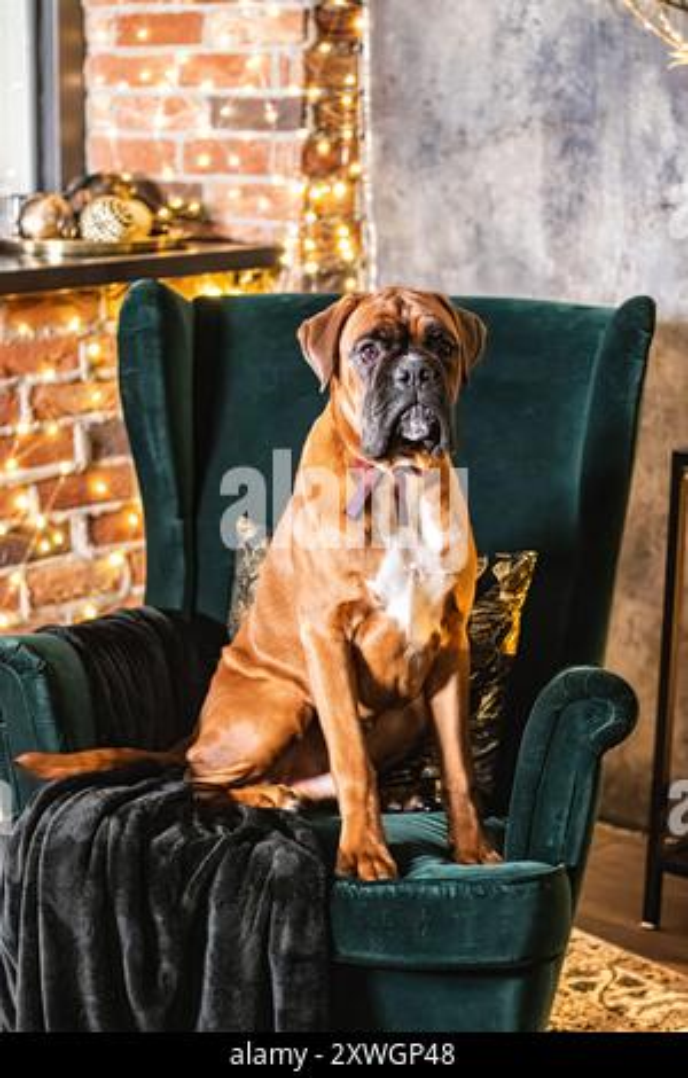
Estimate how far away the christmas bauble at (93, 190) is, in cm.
371.1
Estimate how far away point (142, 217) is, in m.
3.67
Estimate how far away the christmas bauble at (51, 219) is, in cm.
364.7
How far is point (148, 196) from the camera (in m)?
3.92
